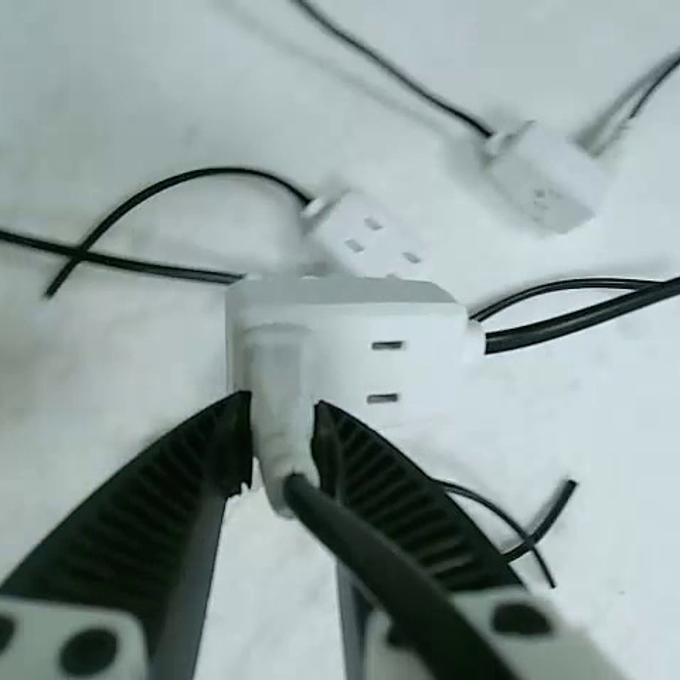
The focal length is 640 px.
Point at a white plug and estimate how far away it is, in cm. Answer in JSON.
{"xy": [546, 176], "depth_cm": 26.7}
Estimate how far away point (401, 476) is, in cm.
10.8
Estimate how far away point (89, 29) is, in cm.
28.1
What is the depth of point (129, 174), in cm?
27.6
